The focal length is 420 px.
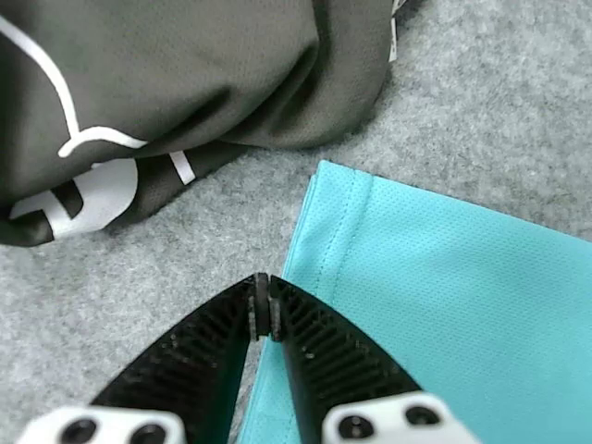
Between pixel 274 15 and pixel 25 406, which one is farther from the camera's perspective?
pixel 25 406

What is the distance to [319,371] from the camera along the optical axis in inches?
3.49

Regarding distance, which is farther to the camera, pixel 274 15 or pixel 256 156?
pixel 256 156

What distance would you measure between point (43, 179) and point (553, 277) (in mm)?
160

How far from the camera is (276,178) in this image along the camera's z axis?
0.153 metres

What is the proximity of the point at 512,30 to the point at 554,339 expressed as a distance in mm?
112

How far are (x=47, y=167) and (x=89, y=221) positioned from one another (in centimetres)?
2.6

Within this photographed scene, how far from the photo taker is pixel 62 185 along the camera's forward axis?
13.0 cm

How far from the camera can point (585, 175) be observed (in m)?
0.154

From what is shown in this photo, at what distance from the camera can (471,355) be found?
0.463ft

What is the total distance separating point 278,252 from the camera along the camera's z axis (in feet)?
0.495

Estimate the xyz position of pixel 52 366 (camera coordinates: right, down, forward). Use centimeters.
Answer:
(-8.1, 5.2, 14.8)

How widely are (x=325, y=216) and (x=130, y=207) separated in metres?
0.068

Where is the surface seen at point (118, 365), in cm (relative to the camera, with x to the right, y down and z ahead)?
(-5.8, 5.2, 14.8)

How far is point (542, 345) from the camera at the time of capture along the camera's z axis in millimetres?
141

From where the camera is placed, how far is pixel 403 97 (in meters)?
0.155

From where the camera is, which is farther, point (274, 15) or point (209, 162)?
point (209, 162)
